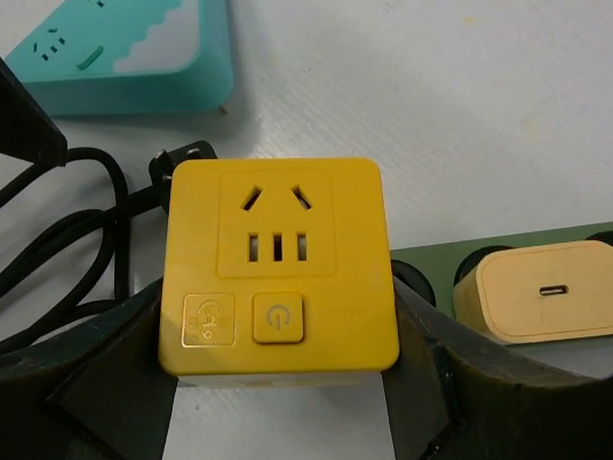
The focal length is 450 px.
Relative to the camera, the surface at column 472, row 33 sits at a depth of 24 cm.
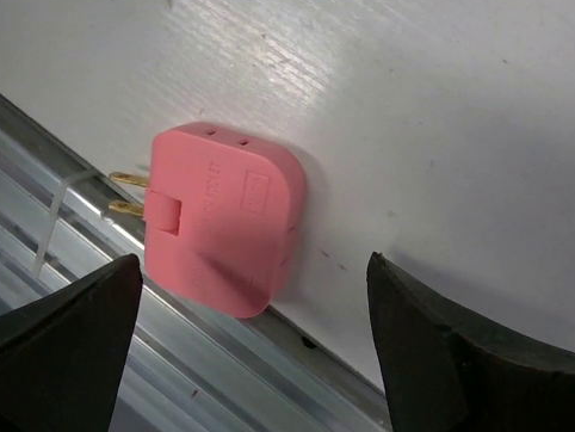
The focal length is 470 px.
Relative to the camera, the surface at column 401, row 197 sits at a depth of 15 cm.
